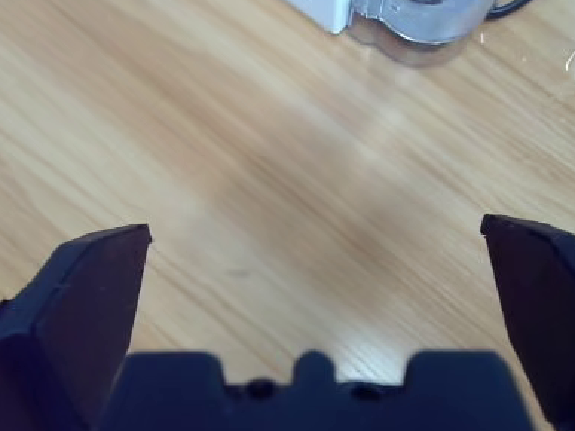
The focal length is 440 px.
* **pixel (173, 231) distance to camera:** 0.27 metres
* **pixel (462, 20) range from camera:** 0.24 metres
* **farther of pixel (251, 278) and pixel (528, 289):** pixel (251, 278)
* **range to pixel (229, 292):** 0.26 metres
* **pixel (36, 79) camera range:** 0.29 metres
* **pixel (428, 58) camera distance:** 0.27 metres
